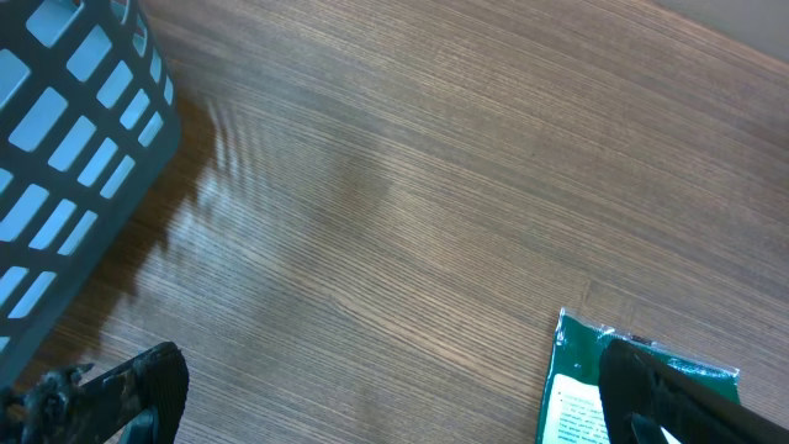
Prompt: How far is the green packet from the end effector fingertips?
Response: 0.222 m.

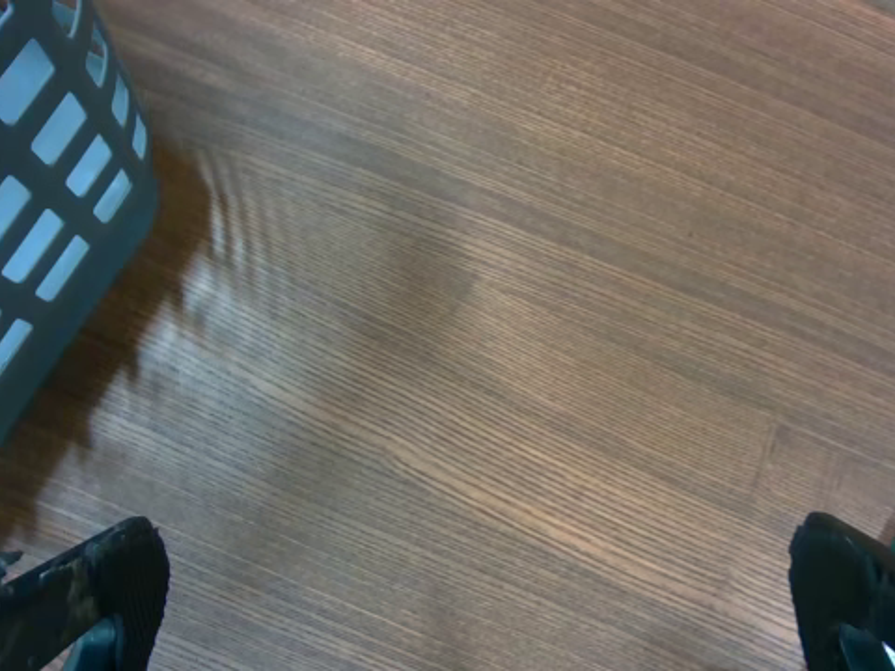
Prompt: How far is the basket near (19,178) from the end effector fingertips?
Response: 0.188 m.

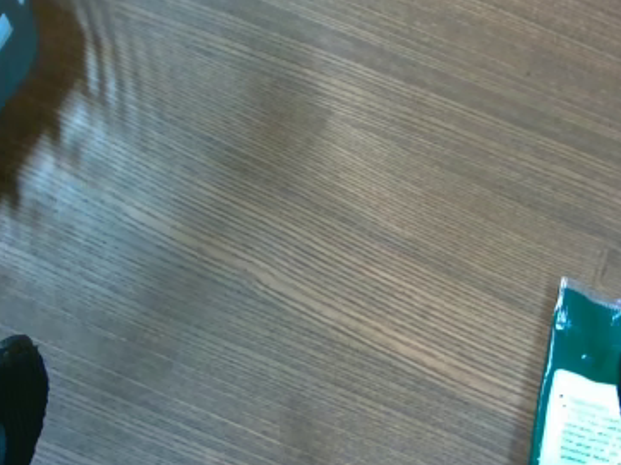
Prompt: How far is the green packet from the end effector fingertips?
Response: 0.220 m.

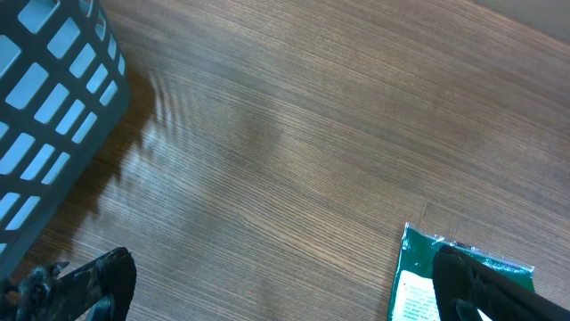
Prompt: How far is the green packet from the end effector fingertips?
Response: 0.219 m.

